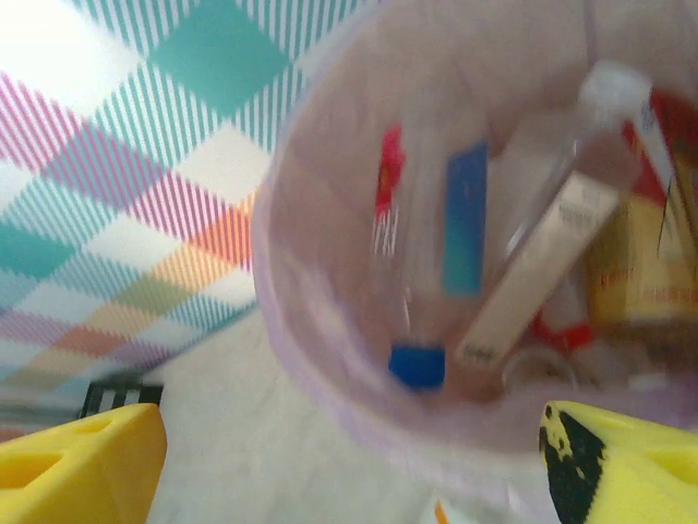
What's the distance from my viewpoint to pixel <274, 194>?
Approx. 251 mm
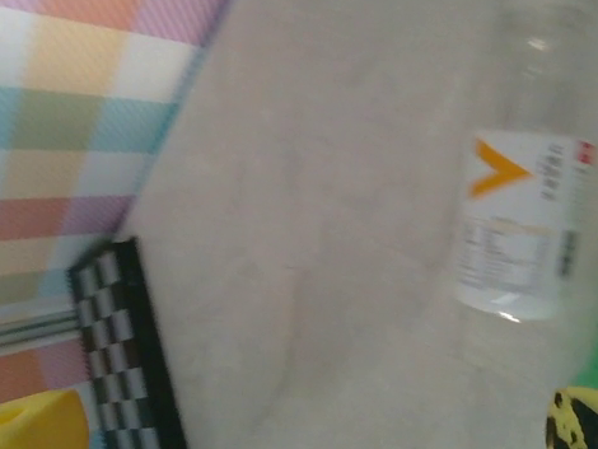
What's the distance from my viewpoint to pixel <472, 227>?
Approx. 278 mm
